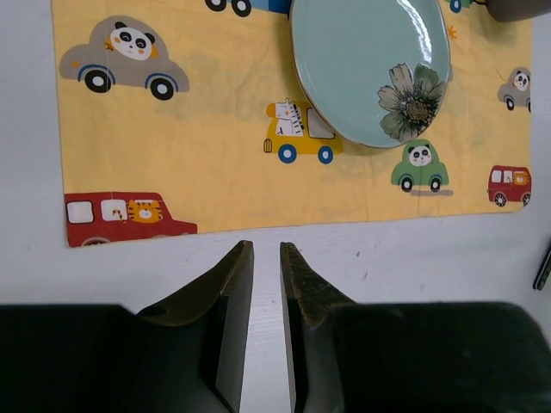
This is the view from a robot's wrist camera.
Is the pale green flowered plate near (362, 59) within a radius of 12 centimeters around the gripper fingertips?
Nope
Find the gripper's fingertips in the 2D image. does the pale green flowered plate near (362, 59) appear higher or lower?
Higher
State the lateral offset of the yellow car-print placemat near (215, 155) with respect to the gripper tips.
4.7 centimeters left
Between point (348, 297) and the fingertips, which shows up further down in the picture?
Point (348, 297)
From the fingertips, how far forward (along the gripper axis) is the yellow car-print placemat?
14.0 centimeters
